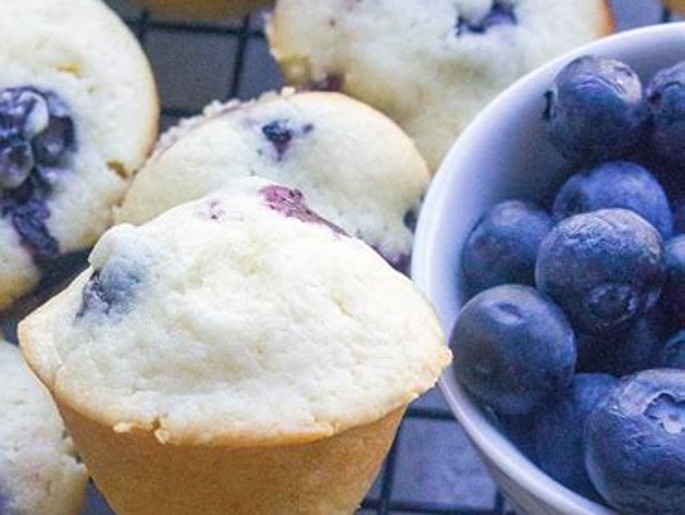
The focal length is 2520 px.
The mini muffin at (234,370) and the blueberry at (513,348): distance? ~36 millimetres.
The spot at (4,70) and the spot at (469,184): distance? ~65 millimetres.
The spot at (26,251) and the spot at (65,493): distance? ~33 millimetres.
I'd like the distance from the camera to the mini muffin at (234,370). ~287 millimetres.
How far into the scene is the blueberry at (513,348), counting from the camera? ~302 millimetres.
